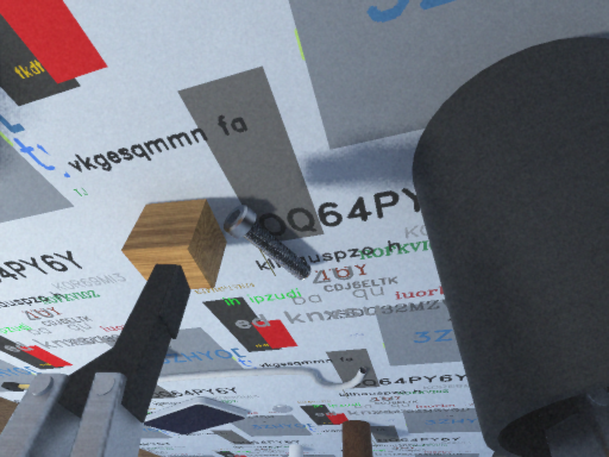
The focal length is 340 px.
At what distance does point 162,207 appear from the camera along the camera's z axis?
6.31 inches

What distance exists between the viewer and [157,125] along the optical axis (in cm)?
13.4

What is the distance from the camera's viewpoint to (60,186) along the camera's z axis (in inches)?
6.28

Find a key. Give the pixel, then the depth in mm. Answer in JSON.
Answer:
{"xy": [14, 386], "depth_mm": 368}

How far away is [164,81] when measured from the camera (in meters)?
0.121

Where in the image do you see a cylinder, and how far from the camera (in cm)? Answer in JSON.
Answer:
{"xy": [357, 438], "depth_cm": 40.0}

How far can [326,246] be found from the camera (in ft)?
0.599

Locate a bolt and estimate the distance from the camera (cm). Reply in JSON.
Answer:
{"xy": [264, 240], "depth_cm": 16.5}

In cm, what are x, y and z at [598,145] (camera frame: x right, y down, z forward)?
(6.4, -1.8, 7.4)

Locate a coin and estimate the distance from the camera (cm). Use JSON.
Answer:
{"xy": [282, 408], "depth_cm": 38.8}

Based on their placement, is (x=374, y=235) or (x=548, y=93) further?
(x=374, y=235)

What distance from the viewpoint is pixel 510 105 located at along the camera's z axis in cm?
9.6

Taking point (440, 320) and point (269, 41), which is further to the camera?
point (440, 320)

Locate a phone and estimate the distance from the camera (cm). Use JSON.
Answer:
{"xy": [194, 415], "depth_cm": 40.4}

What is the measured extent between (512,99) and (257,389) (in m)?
0.343

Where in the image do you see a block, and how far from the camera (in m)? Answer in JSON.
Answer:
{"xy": [177, 240], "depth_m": 0.143}

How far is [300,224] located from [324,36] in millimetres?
86

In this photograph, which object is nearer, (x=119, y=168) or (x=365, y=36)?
(x=365, y=36)

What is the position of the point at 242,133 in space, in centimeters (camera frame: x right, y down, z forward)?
(-2.5, -3.8, 13.5)

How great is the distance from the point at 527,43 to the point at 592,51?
1.7cm

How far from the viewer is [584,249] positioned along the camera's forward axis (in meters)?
0.064

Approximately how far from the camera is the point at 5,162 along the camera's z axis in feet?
0.495

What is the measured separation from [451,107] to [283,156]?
0.065 meters
